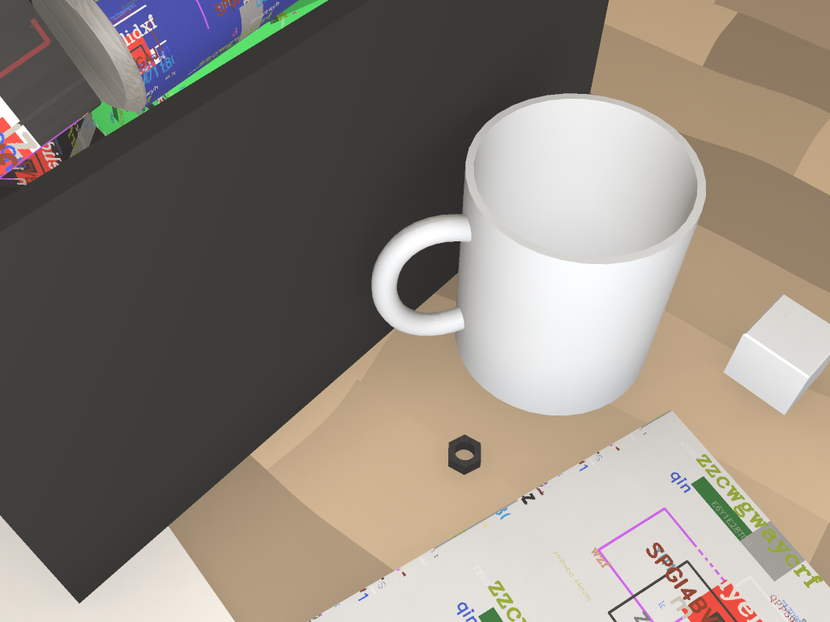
**Question:** Say the depth of point column 359, row 582. Give it in cm. Use a full sentence.
**Answer:** Seen from the camera, point column 359, row 582 lies at a depth of 33.3 cm.

**Question:** How far from the camera would you say the mug at column 567, row 203 is (cm)? Use a full sentence.
**Answer:** The distance from the camera to the mug at column 567, row 203 is 39.0 cm.

**Question:** What's the camera's distance to the nut at column 466, row 445 (cm)? Use a full sentence.
**Answer:** The image puts the nut at column 466, row 445 at a depth of 36.3 cm.

**Question:** Relative to the camera, is the cube at column 781, row 354 farther off than point column 312, row 139?
**Answer:** yes

**Question:** How far into the scene is point column 754, row 560, counting from the camera (cm)? Use a full sentence.
**Answer:** Looking through the camera, point column 754, row 560 is about 32.4 cm away.

**Question:** Is point column 780, row 95 nearer than 70 cm to the camera or not?
**Answer:** yes

**Question:** Depth difference? point column 464, row 96 vs. point column 241, row 189. Give it in cm. Use a full sentence.
**Answer:** With point column 241, row 189 set to zero depth, point column 464, row 96 sits at 6.8 cm.

**Question:** I'd like to know the distance between the cube at column 781, row 354 and the mug at column 567, row 203. Give it in cm. Use a full sentence.
**Answer:** The actual distance between the cube at column 781, row 354 and the mug at column 567, row 203 is close to 10.7 cm.

